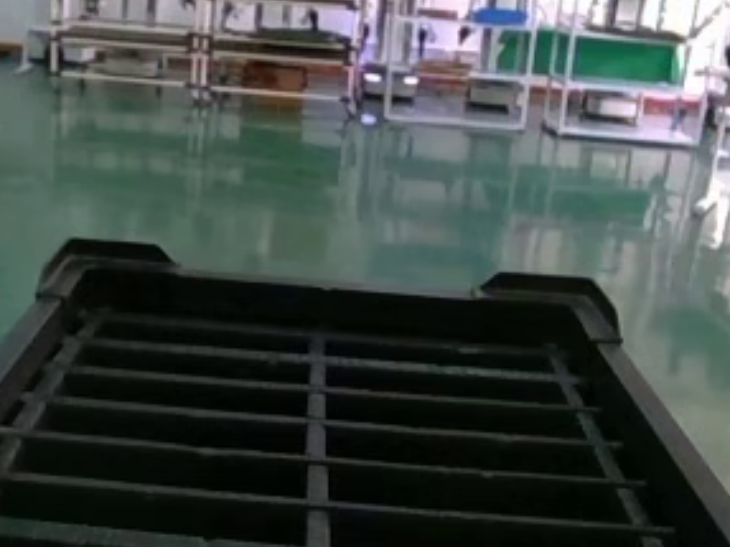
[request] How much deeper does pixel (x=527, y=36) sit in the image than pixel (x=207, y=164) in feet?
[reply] 3.4
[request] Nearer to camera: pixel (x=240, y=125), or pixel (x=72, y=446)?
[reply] pixel (x=72, y=446)
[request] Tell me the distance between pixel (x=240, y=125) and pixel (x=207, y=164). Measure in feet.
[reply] 3.5
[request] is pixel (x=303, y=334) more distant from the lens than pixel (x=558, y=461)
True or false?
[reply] True.
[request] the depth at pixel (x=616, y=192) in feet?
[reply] 16.6
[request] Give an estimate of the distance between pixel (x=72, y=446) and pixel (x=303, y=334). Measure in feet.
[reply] 0.6
